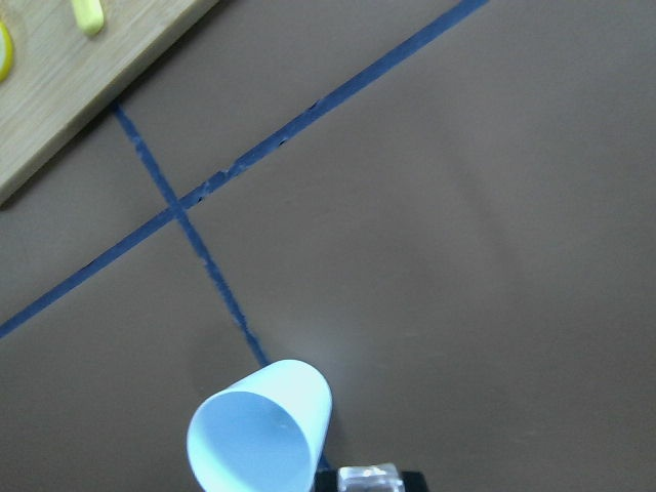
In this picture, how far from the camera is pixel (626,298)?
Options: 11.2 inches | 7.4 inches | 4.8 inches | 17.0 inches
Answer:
11.2 inches
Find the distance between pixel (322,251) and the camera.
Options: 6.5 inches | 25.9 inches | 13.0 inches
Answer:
13.0 inches
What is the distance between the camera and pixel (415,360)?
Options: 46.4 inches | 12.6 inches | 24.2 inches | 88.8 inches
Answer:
12.6 inches
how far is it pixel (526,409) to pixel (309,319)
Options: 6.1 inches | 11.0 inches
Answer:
6.1 inches
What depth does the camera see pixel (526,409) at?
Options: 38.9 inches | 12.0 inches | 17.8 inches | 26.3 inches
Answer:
12.0 inches
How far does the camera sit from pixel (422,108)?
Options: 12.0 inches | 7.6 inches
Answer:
12.0 inches
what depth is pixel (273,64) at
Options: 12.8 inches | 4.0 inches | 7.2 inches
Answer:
12.8 inches
